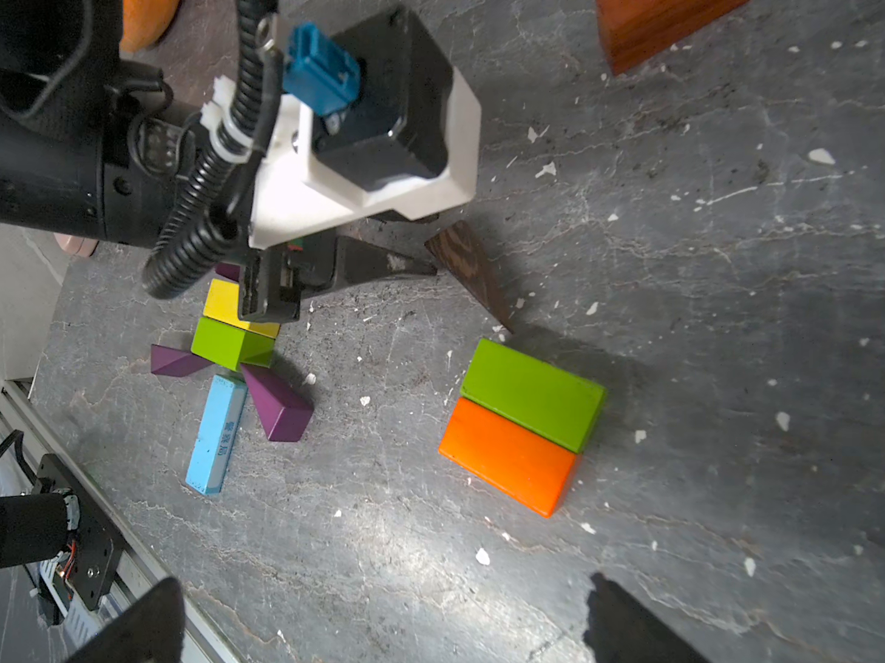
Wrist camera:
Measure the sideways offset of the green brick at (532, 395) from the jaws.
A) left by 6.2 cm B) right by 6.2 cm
B
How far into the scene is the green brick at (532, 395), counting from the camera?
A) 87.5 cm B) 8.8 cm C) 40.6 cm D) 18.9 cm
D
